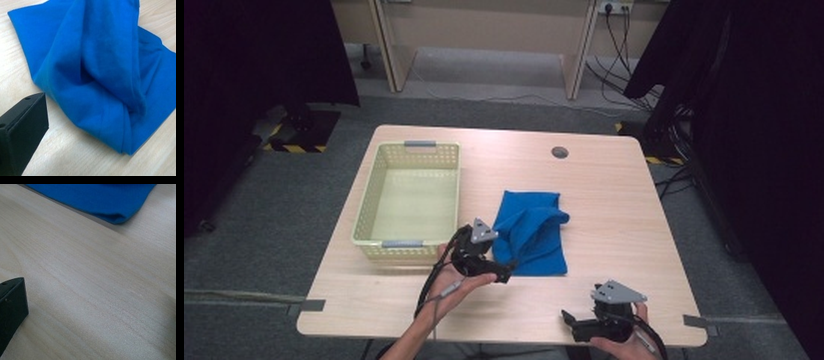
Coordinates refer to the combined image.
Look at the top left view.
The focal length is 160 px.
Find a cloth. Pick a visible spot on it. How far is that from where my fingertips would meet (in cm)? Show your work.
Where the fingertips would meet: pixel (115, 98), depth ≈ 11.4 cm
Cloth: pixel (104, 69), depth ≈ 13.7 cm
Ahead = object depth - fingertip depth = 13.7 - 11.4 = 2.3 cm
Right of the fingertips ≈ -0.7 cm
Down from the fingertips ≈ -2.4 cm
Total distance = √(ahead² + right² + down²) = √(2.3² + (-0.7)² + (-2.4)²) = 3.4 cm
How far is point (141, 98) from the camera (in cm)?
13.1
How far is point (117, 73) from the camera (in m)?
0.131
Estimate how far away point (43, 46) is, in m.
0.181
